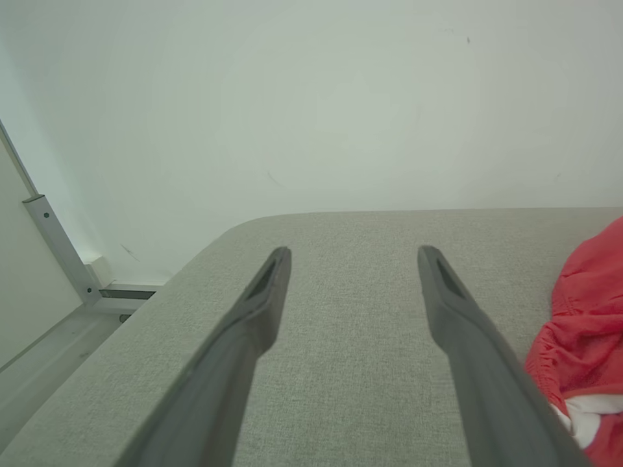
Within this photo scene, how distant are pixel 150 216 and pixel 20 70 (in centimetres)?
45.9

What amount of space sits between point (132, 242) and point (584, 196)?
1.142 m

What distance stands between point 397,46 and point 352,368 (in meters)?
0.561

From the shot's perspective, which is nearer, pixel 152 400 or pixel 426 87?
pixel 152 400

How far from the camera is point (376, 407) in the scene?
0.213 m

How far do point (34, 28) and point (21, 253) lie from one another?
548 mm

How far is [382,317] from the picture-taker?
280 mm

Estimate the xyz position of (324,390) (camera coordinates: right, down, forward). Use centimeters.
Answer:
(1.0, 11.9, 23.3)

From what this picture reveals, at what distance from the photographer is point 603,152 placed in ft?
1.721

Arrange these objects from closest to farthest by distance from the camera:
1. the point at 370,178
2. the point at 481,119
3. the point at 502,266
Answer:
the point at 502,266 < the point at 481,119 < the point at 370,178

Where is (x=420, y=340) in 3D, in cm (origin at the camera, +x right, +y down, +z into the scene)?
(9.0, 8.9, 25.1)

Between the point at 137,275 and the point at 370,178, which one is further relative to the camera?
the point at 137,275

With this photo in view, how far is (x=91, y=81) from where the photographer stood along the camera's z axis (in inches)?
30.81

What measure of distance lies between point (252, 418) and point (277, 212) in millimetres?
583

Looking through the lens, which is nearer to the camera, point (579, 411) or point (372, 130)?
point (579, 411)

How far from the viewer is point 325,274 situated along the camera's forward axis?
36.2 cm

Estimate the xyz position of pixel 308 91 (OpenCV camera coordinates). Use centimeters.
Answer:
(-0.5, -28.3, 64.1)

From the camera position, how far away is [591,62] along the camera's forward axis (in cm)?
47.8

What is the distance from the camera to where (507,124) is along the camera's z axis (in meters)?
0.556

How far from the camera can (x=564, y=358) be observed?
0.183 metres

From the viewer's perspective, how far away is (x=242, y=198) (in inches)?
31.12

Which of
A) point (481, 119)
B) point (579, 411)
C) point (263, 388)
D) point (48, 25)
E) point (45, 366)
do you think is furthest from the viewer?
point (45, 366)

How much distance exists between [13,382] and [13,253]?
1.065 feet
